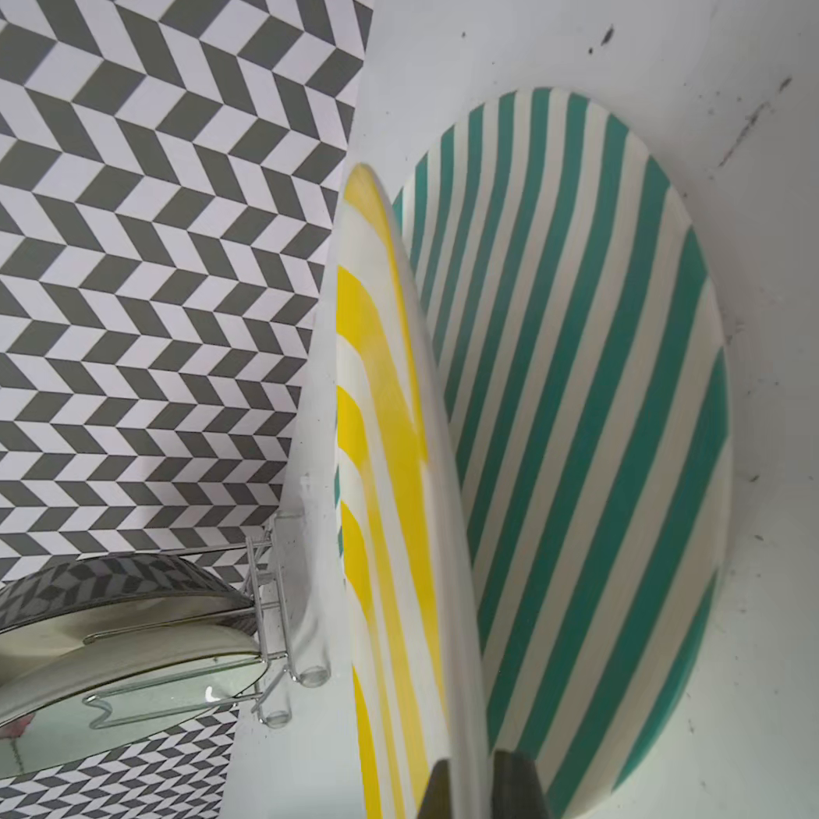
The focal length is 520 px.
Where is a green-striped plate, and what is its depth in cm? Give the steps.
Location: (559, 267)
Edge pixels: (525, 91), (645, 753)
Size in pixels = sqrt((645 - 525)**2 + (753 - 91)**2) = 673 px
Physical size ~ 19.8 cm
Distance from the camera = focal length * physical size / size in pixels = 520 * 19.8 / 673 = 15.3 cm
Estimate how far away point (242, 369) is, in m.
0.403
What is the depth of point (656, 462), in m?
0.140
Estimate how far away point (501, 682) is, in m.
0.191
